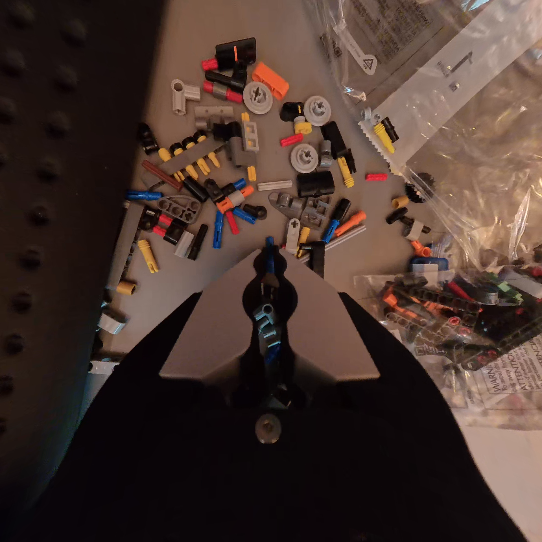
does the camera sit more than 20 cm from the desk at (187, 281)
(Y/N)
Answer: N
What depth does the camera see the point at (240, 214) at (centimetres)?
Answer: 14.6
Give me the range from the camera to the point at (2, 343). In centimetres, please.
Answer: 11.3
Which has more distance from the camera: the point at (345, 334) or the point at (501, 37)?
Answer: point at (501, 37)
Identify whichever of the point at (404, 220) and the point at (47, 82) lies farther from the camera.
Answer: point at (404, 220)
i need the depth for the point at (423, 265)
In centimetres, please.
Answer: 16.6
